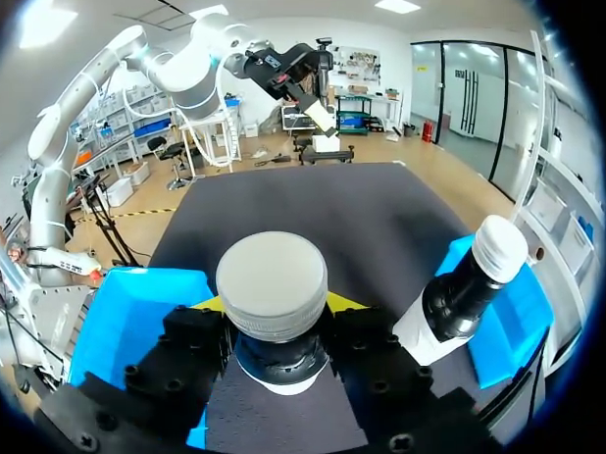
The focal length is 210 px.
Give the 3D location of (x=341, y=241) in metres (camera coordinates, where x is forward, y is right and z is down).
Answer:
(0.360, 0.068, 0.026)

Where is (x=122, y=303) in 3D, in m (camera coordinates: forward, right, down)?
(0.209, -0.270, 0.122)

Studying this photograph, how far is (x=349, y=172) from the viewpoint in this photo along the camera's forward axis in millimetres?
575

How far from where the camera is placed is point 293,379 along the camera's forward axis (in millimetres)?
89

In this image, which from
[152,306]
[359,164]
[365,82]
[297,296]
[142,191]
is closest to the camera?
[297,296]

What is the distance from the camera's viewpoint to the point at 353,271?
311 millimetres

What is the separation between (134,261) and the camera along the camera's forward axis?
1.108m

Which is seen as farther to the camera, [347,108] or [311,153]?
[347,108]

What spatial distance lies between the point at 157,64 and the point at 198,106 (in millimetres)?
203

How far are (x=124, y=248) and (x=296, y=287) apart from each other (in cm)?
149.9

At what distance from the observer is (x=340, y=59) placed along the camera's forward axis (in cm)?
316.6

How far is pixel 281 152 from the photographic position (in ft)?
9.269

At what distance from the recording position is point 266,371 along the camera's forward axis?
8.7cm

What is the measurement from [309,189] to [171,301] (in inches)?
15.04

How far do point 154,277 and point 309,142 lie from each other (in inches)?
110.32

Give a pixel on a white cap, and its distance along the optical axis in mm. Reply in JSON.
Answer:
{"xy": [273, 279], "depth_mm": 72}

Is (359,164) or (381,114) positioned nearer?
(359,164)

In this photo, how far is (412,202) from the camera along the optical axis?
45.6cm
